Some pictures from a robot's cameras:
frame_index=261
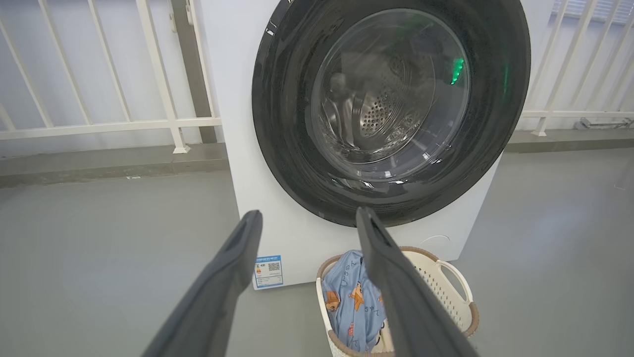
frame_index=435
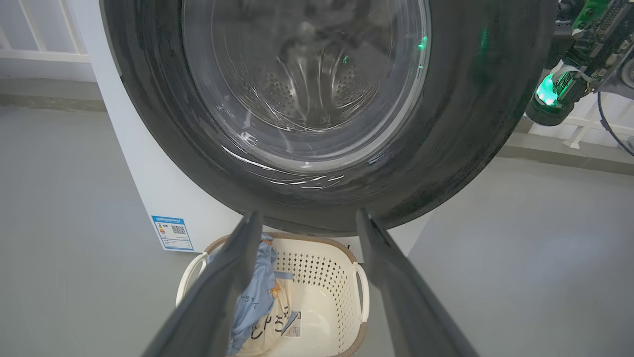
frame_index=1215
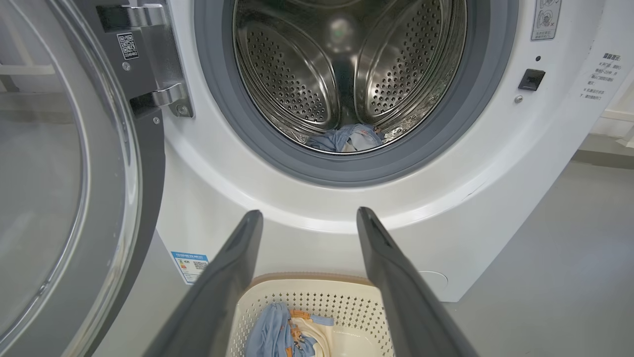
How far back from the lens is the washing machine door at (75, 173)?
~175 mm
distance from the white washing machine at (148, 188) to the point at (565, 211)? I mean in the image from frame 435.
~1329 mm
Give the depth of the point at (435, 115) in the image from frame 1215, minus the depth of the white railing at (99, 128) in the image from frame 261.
-745 mm
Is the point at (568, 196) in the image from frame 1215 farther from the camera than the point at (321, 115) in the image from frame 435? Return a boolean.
true
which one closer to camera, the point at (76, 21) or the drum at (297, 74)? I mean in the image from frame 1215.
the point at (76, 21)
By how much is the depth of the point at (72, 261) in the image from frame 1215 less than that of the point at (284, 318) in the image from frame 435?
264 mm
